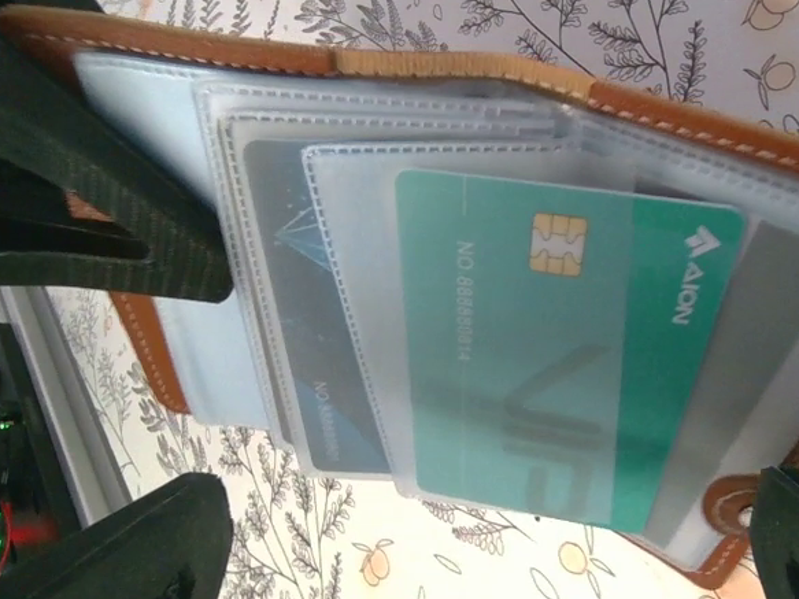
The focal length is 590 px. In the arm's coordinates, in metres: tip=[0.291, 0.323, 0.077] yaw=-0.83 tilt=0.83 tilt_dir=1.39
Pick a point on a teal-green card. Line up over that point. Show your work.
Teal-green card: at (557, 341)
Going straight down, the gripper lands at: (570, 483)
Offset right in the image ≈ 0.009 m (measured in the arm's xy plane; from this camera angle, the point appears left of the landing spot)
Offset up in the image ≈ 0.026 m
Image right, in the arm's axes = (cos(yaw), sin(yaw)) = (cos(-0.83), sin(-0.83)) = (0.675, -0.738)
Image up, in the arm's axes = (-sin(yaw), cos(yaw)) = (0.738, 0.675)
Move = offset right × image right + offset up × image up = 0.009 × (0.675, -0.738) + 0.026 × (0.738, 0.675) = (0.025, 0.011) m
Target = tip + move = (0.291, 0.323) + (0.025, 0.011) = (0.316, 0.334) m
Distance to move = √(0.025² + 0.011²) = 0.027 m
Already lined up (within 0.02 m)? 0.027 ≥ 0.02, so no
